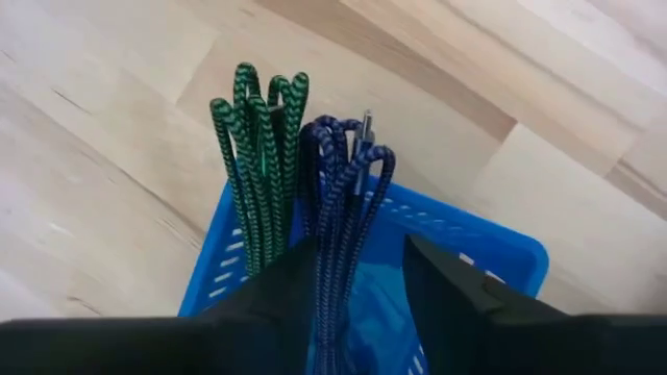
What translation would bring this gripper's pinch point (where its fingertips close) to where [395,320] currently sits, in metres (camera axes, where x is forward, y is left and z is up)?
(0.057, -0.021, -0.046)

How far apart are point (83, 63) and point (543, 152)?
0.813ft

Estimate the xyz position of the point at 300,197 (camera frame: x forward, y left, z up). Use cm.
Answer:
(10.7, 0.9, -0.2)

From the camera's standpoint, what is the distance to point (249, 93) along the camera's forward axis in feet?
0.304

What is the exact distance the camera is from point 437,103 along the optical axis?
169 mm

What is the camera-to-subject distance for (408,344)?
166 millimetres

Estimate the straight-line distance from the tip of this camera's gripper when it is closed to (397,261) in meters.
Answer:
0.065

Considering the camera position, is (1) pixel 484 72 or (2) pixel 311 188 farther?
(1) pixel 484 72

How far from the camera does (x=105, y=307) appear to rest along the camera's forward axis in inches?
7.51

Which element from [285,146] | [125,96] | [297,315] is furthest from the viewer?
[125,96]

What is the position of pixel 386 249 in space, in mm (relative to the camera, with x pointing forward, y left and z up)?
(167, -27, -30)

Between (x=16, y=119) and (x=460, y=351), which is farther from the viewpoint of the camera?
(x=16, y=119)

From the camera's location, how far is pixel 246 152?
9.2cm

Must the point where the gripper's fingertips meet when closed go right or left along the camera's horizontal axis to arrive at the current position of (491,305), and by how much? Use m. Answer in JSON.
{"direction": "right", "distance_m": 0.019}

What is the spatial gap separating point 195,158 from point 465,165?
0.141m

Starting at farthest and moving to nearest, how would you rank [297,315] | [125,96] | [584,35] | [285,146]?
[125,96] → [584,35] → [285,146] → [297,315]

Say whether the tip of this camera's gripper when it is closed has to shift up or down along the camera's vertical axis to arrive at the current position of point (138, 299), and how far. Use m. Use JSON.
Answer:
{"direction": "down", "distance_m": 0.043}

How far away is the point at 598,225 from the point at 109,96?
0.264 m

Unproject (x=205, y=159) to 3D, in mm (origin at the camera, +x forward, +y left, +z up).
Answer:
(181, 67, 16)

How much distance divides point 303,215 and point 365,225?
0.067 ft

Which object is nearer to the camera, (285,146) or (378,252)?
(285,146)

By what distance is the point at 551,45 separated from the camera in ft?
0.534

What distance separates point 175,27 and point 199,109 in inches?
1.80

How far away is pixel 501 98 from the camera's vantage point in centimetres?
16.6

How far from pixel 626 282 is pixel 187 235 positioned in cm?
22.7

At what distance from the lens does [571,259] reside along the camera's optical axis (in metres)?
0.167

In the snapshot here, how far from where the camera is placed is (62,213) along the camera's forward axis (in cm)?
19.0
